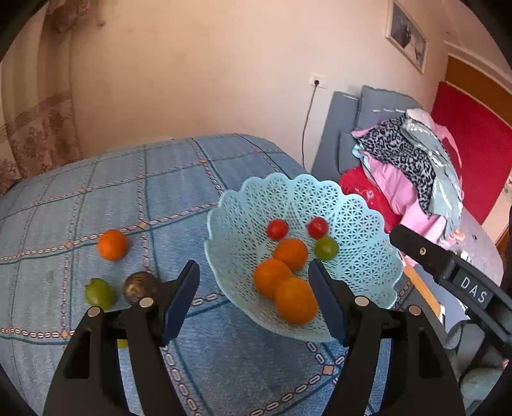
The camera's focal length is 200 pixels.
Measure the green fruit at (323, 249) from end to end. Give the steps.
Physical size: about 3.0 cm
Opposite edges: (314, 254), (337, 243)
Apparent size = sqrt((337 - 314)^2 + (254 - 243)^2) = 25 px
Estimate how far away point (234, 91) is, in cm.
97.6
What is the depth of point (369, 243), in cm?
21.9
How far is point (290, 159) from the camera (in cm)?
42.8
